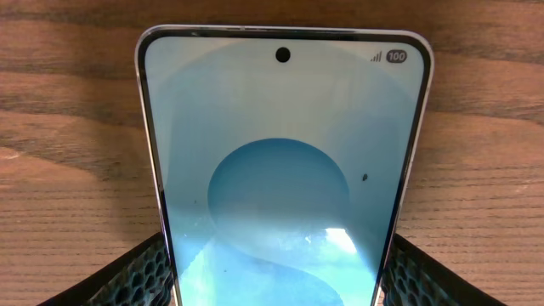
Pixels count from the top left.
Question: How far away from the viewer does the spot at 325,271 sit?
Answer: Roughly 8.8 cm.

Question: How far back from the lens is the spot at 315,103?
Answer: Roughly 6.8 cm.

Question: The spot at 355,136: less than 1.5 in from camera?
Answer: No.

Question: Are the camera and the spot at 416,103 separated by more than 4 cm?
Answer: Yes.

